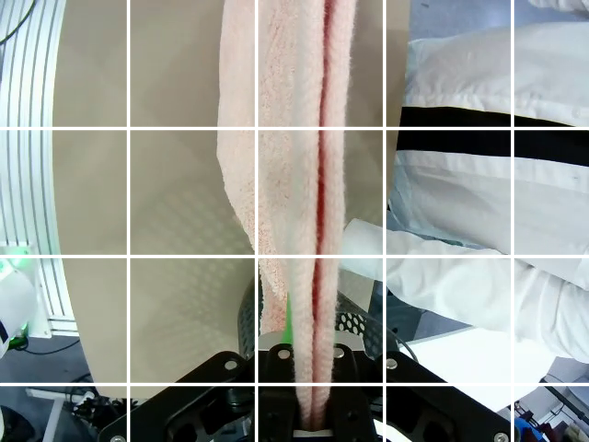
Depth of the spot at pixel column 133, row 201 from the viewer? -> Its depth is about 0.486 meters.
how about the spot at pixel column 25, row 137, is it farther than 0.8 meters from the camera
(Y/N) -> N.
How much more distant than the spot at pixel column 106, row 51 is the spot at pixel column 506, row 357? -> About 0.609 meters further away.
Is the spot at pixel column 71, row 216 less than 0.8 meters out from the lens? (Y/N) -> Y.
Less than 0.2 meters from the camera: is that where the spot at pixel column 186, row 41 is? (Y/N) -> N.
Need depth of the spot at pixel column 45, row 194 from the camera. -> 0.548 meters.
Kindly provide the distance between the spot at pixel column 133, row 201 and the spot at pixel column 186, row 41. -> That's roughly 0.263 meters.
